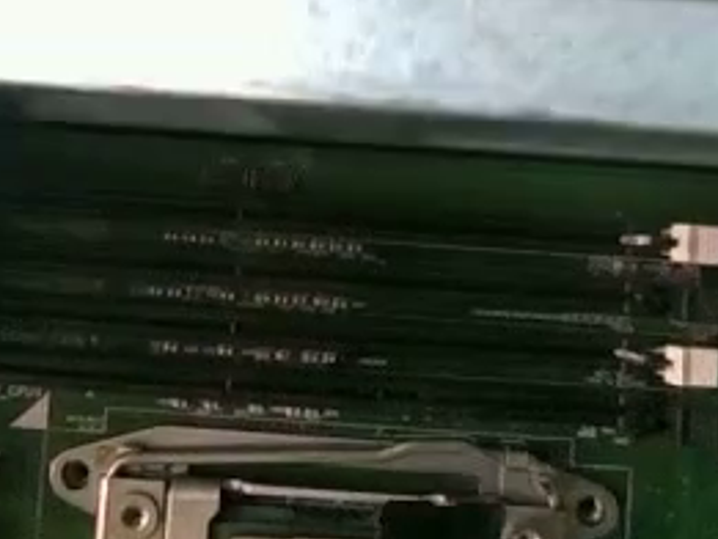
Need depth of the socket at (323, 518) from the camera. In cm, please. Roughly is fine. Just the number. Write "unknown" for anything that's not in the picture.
20
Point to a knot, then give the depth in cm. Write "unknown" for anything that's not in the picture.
unknown
